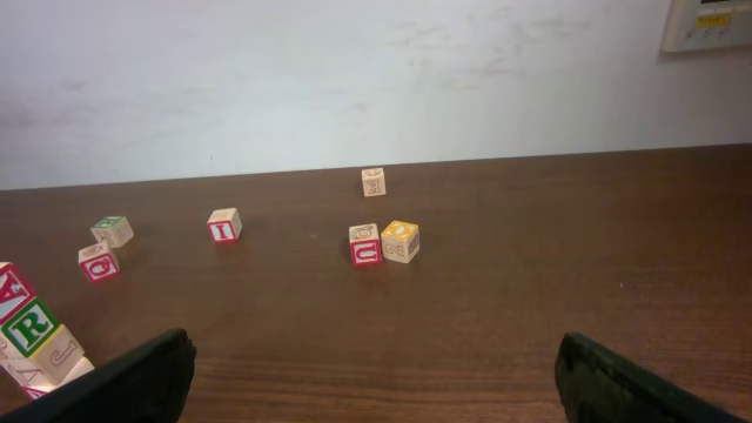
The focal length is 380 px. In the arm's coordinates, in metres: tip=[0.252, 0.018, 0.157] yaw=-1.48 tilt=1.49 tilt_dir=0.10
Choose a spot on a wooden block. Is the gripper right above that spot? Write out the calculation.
Wooden block: at (401, 235)
Where the gripper would land: below the image
Offset right in the image ≈ 0.012 m
Offset up in the image ≈ 0.263 m
Image right, in the arm's axes = (cos(yaw), sin(yaw)) = (cos(-1.48), sin(-1.48)) = (0.091, -0.996)
Image up, in the arm's axes = (-sin(yaw), cos(yaw)) = (0.996, 0.091)
Move = offset right · image right + offset up · image up = 0.012 · (0.091, -0.996) + 0.263 · (0.996, 0.091) = (0.263, 0.012) m
New position = tip + move = (0.252, 0.018) + (0.263, 0.012) = (0.515, 0.030) m
Length of the move = √(0.263² + 0.012²) = 0.263 m
Lined up (within 0.02 m)? 0.263 ≥ 0.02, so no
